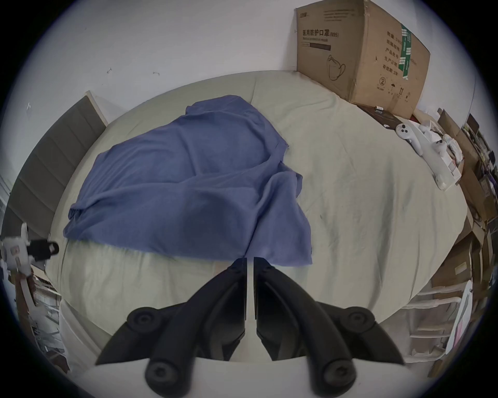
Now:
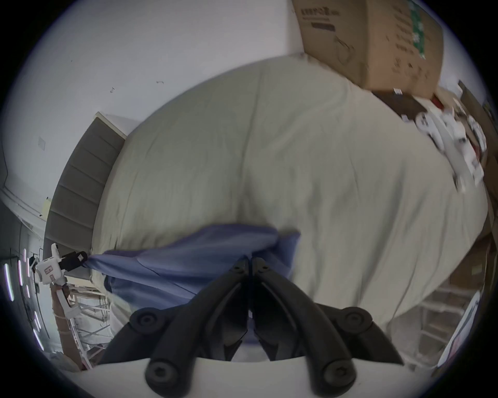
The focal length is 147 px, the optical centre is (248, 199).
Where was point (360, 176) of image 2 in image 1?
[355, 160]
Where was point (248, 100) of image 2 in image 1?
[243, 96]
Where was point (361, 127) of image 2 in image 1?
[350, 126]
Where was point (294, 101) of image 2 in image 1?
[288, 100]
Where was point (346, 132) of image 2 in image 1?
[338, 127]
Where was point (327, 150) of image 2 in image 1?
[323, 138]
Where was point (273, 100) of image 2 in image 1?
[269, 98]
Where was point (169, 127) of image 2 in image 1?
[157, 114]
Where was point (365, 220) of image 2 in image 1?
[367, 196]
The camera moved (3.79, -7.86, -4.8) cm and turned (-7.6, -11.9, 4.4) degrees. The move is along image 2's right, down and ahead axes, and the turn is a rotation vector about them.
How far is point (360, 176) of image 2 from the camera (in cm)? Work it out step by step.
In image 1: (355, 160)
Lens distortion: too large to triangulate
Estimated depth ≈ 22.3 cm
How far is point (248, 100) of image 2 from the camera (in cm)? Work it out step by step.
In image 1: (243, 96)
Lens distortion: too large to triangulate
Estimated depth ≈ 41.9 cm
